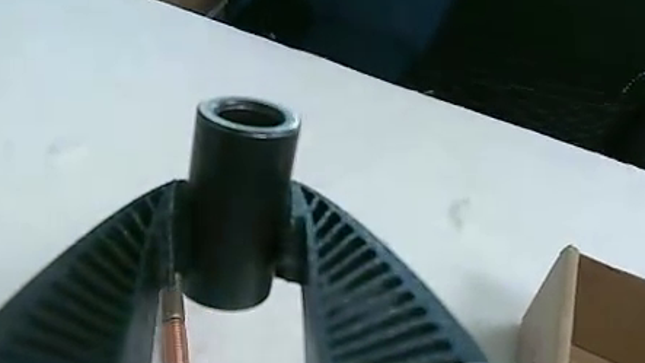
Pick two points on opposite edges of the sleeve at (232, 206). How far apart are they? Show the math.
Actual size ≈ 4.0 cm
Edges: (223, 310), (243, 98)
Size in the image = √((243 − 223)² + (310 − 98)²) = 213 px
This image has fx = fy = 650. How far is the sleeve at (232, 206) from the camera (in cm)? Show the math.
Distance from the camera = focal length × actual size ÷ size in the image = 650 × 4.0 ÷ 213 = 12.2 cm
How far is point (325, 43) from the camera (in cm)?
57.4
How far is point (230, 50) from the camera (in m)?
0.523
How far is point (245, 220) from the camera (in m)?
0.118
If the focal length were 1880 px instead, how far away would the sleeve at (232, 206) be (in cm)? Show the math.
Distance from the camera = focal length × actual size ÷ size in the image = 1880 × 4.0 ÷ 213 = 35.3 cm
